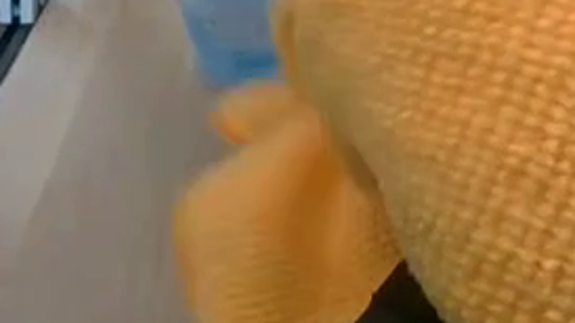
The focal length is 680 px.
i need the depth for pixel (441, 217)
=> about 7.5 centimeters
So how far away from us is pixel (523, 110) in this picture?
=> about 7.2 centimeters
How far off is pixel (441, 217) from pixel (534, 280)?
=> about 1.2 centimeters
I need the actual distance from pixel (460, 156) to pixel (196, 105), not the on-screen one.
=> about 28.6 centimeters
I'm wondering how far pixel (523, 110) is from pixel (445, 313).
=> about 2.4 centimeters
